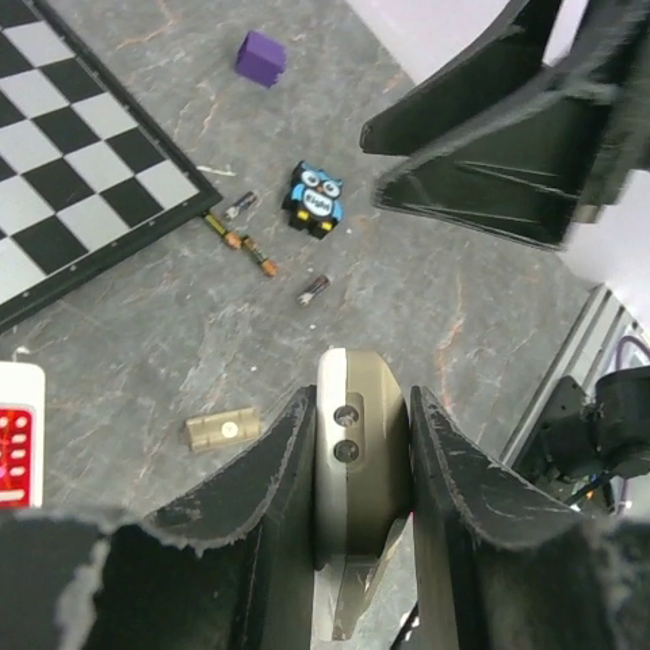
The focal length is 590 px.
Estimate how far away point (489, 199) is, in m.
0.237
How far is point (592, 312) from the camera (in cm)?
77.7
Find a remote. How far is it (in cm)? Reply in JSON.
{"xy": [362, 447], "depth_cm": 12.0}
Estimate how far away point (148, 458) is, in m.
0.393
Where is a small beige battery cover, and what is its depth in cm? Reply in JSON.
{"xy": [224, 429], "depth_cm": 42.8}
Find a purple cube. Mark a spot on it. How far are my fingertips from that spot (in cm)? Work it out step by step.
Where the fingertips would meet: at (365, 400), depth ≈ 14.9 cm
Purple cube: at (260, 57), depth ≈ 57.2 cm
Ahead = object depth - fingertip depth = 57.2 - 14.9 = 42.3 cm
Right of the fingertips ≈ -10.9 cm
Down from the fingertips ≈ -28.3 cm
Straight-line distance = √(ahead² + right² + down²) = √(42.3² + (-10.9)² + (-28.3)²) = 52.0 cm
